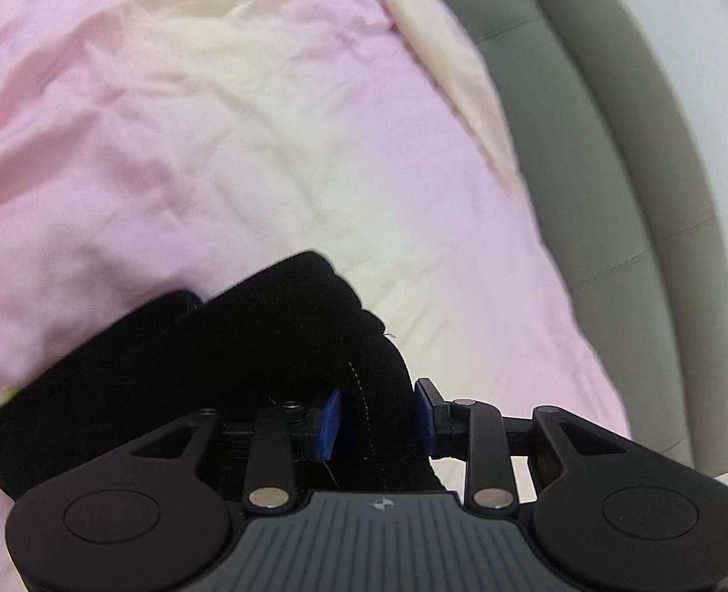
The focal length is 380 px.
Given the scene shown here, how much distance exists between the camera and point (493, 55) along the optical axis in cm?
74.7

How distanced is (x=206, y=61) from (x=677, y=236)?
3.476ft

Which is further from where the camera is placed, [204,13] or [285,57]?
[285,57]

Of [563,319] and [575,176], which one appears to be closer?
[563,319]

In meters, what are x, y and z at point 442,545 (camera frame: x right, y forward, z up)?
(0.012, 0.049, -0.039)

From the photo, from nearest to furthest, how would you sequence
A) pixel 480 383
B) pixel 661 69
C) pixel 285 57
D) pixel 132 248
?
1. pixel 132 248
2. pixel 285 57
3. pixel 480 383
4. pixel 661 69

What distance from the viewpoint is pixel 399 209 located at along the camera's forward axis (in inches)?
15.66

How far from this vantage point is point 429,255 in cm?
41.4

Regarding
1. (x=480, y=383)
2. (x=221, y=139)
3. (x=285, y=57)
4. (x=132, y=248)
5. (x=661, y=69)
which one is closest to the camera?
(x=132, y=248)

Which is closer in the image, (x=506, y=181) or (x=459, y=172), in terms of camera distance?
(x=459, y=172)

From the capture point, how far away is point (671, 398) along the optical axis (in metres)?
0.801

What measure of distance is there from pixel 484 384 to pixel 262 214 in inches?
12.45

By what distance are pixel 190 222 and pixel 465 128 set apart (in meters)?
0.517

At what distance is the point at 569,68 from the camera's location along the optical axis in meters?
0.706

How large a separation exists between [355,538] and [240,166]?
279 mm

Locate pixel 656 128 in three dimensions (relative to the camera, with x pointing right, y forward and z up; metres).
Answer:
(0.734, 0.676, 0.428)

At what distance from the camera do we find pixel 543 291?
608 mm

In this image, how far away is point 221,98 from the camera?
274 mm

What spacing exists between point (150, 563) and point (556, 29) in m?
1.102

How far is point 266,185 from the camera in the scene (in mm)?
286

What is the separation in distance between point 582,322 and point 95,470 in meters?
0.949

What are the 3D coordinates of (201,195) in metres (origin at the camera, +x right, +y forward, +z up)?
(-0.115, 0.244, 0.071)

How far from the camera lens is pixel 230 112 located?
27.7 cm
